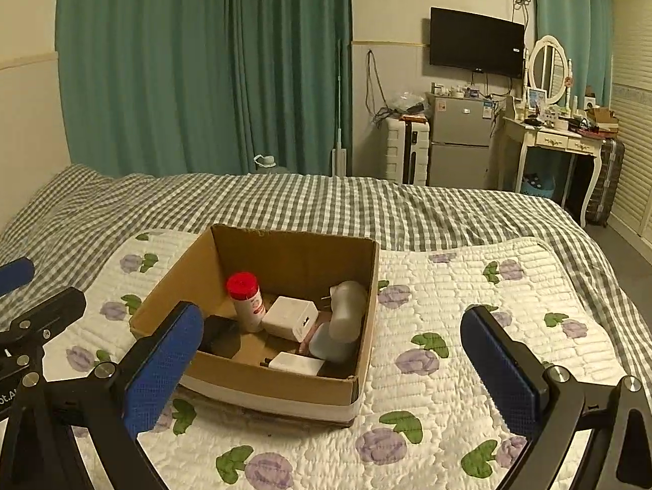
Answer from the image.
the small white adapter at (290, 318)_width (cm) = 5.8
